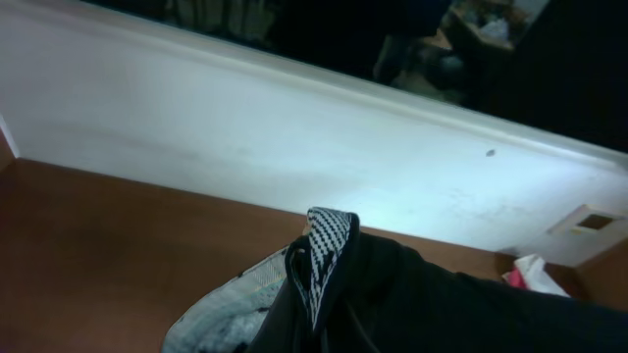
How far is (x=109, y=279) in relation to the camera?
0.613 meters

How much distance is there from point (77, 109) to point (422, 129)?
71.8cm

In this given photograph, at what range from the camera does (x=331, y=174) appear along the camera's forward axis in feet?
2.501

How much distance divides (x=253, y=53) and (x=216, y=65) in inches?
2.81

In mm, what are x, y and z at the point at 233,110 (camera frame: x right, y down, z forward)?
(-167, -136, 645)

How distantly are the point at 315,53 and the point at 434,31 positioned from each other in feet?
0.713

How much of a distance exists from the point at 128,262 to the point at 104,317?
111 millimetres

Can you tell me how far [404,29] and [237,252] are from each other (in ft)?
1.894

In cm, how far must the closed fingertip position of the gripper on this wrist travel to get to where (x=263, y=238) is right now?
70.4

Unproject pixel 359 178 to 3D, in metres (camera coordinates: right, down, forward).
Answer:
(0.107, 0.003, 0.774)

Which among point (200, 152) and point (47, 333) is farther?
point (200, 152)

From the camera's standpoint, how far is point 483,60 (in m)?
0.604

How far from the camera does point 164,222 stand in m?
0.733

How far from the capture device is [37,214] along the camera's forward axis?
662 mm

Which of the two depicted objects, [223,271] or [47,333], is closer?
[47,333]

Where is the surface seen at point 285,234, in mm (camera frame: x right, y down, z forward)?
(-77, 144, 803)

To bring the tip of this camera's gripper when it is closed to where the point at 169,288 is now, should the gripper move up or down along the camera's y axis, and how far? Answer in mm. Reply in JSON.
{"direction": "down", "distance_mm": 189}

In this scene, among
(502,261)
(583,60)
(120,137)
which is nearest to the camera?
(583,60)

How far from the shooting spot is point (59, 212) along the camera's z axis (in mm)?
679

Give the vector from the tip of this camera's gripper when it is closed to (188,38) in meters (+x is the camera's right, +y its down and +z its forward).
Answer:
(-0.220, -0.277, 0.458)

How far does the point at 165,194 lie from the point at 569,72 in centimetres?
92.0

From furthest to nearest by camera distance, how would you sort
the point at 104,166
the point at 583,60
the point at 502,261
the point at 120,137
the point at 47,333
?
the point at 502,261 > the point at 104,166 > the point at 120,137 > the point at 583,60 > the point at 47,333

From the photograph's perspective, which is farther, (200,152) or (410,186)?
(410,186)

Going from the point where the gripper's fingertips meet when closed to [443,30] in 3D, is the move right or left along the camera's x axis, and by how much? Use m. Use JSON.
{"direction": "right", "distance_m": 0.231}

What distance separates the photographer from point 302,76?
0.593m

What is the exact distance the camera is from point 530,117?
0.686 metres

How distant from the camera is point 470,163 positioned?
73.3cm
